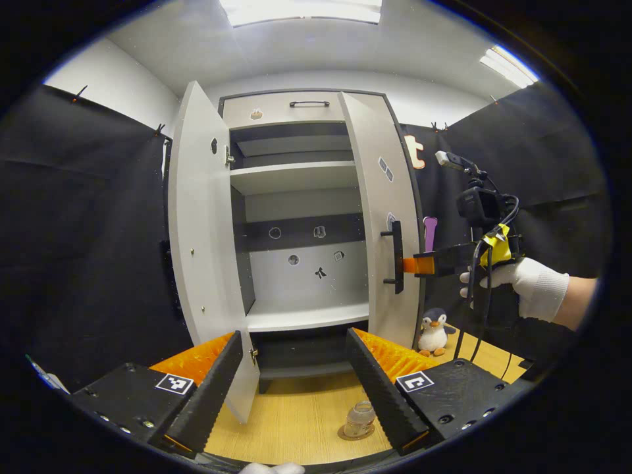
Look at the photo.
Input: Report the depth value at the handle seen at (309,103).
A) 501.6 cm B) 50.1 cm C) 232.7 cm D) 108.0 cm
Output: B)
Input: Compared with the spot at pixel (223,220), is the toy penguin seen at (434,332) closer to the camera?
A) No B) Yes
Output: A)
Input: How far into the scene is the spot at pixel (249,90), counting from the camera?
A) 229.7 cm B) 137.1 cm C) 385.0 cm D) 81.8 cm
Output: B)
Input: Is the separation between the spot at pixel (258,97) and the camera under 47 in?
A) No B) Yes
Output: B)
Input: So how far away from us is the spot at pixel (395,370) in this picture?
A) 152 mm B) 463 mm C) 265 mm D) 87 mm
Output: D)
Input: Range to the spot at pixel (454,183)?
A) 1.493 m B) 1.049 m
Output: B)
